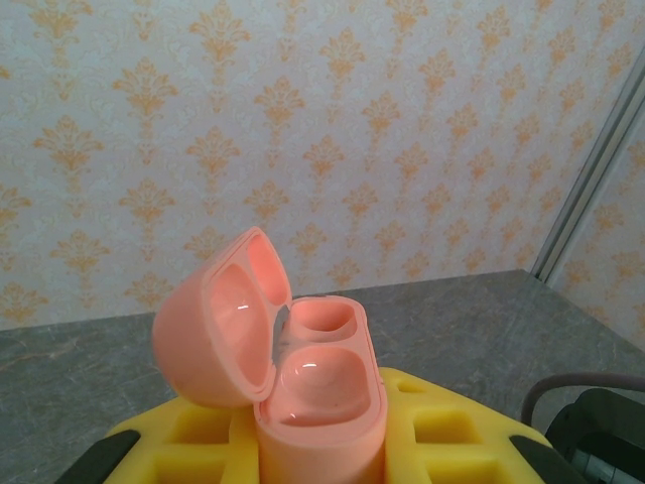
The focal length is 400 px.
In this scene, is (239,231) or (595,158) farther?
(595,158)

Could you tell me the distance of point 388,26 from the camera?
1.525 feet

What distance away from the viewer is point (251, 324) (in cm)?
7.4

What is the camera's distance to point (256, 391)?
0.064 metres

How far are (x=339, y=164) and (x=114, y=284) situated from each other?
324 millimetres

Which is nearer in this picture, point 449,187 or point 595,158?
point 449,187

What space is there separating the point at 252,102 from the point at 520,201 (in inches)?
21.01

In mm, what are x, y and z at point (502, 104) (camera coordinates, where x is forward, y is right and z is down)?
(593, 278, -209)

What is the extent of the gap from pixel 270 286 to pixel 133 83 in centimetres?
38.3

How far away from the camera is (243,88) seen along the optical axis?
435 mm

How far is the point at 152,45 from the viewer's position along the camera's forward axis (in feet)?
1.251

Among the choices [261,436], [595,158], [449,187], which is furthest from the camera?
[595,158]

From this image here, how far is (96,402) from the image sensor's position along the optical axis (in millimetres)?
397

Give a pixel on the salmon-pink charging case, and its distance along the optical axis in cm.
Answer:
[325, 403], 6.9 cm

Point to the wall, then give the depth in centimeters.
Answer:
[324,131], 49.9 centimeters

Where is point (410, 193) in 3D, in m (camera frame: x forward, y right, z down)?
(0.608, 0.143, -0.076)

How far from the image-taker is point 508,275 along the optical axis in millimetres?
800

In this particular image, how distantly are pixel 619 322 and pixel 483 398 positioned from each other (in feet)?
1.399

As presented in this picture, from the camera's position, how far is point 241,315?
73 millimetres
